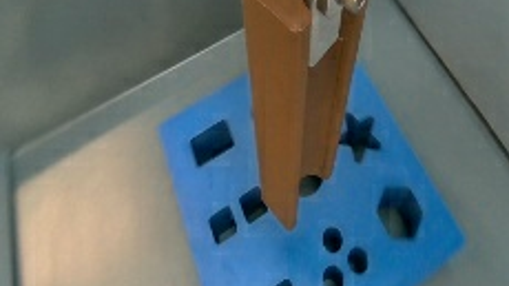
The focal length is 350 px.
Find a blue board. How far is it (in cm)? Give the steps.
Pixel: (372, 231)
Edges: (197, 270), (407, 146)
Apparent size = sqrt((407 - 197)**2 + (270 - 146)**2) = 244 px
Real size ~ 22.4 cm
Depth = focal length * real size / apparent size = 350 * 22.4 / 244 = 32.1 cm
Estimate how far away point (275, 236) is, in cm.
32.4
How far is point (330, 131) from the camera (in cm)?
20.7
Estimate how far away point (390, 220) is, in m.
0.36
